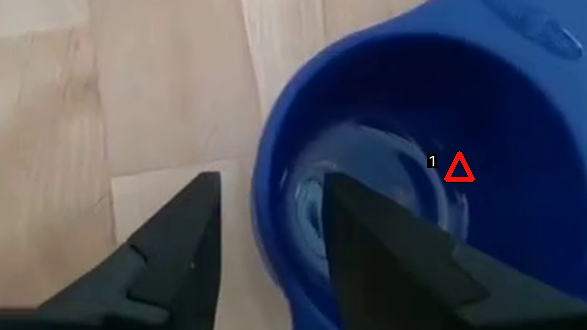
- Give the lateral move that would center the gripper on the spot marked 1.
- Right 0.054m
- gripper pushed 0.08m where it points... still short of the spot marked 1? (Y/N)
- N
